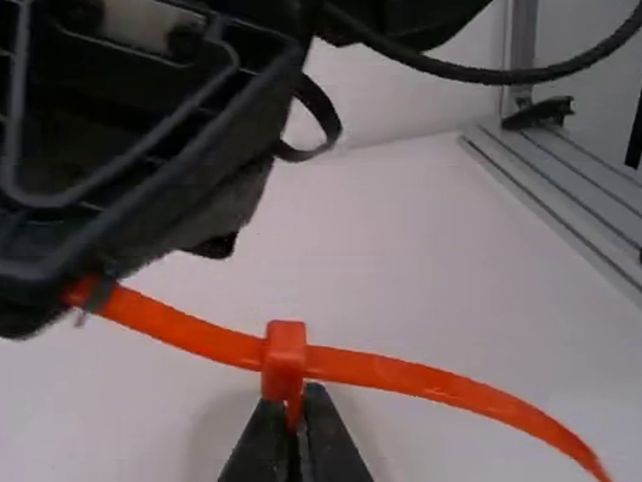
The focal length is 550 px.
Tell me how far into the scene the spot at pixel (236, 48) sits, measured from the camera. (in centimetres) 11.1 cm
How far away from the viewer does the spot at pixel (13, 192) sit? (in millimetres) 72 mm
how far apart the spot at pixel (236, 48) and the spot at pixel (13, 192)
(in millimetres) 57 mm
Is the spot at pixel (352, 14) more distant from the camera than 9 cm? yes
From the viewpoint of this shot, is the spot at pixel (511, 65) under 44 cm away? no
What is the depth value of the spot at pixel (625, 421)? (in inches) 16.6 in
